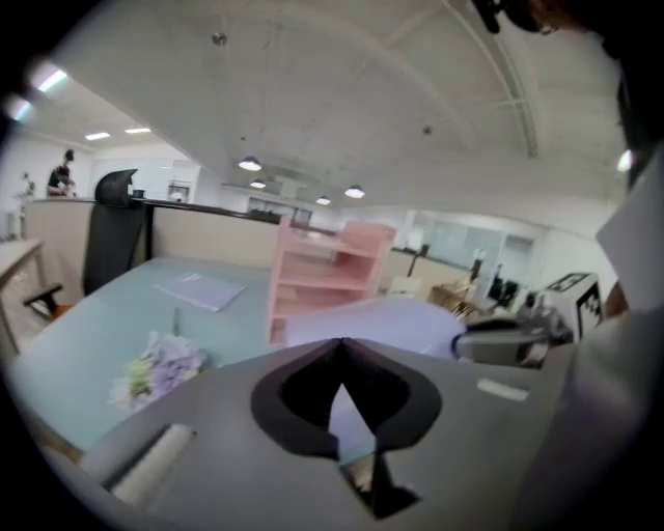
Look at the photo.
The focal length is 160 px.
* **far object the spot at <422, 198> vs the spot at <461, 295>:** the spot at <422, 198>
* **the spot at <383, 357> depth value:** 8 cm
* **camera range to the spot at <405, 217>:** 442 cm
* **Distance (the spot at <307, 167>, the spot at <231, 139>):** 267 cm
